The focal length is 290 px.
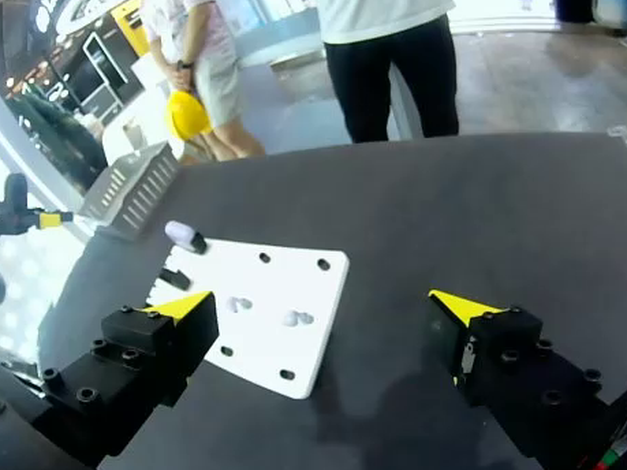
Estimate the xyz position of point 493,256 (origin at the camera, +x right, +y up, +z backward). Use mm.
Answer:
(169, -25, -236)

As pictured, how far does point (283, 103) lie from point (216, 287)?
81.74 inches

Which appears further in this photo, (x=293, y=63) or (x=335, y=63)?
(x=293, y=63)

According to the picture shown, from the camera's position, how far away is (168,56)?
100.0 centimetres

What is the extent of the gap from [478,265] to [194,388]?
33.6cm

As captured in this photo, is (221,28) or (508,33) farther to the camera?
(508,33)

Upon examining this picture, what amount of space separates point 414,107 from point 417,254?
3.312 feet

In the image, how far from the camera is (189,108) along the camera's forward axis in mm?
1105

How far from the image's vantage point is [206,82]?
41.50 inches

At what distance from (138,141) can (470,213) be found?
175.1 cm

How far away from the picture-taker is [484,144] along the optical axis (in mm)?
309

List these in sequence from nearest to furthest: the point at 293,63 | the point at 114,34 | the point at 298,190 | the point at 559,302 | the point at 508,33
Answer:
the point at 559,302
the point at 298,190
the point at 508,33
the point at 293,63
the point at 114,34

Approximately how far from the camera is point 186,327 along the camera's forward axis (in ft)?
0.276

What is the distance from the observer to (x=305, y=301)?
0.962 feet

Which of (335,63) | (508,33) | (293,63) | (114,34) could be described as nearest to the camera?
(335,63)

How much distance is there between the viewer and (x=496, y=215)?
0.838 feet

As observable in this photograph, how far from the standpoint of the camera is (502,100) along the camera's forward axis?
1.220 meters

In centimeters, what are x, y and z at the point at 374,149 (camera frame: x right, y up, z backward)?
(8.6, 11.9, -38.8)

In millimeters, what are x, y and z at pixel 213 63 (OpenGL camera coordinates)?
(-438, 703, -1012)

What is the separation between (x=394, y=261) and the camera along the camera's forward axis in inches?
11.18

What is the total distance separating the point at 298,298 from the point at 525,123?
143.9 cm

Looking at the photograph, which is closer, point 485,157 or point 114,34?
point 485,157

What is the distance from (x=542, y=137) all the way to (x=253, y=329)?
0.421 meters
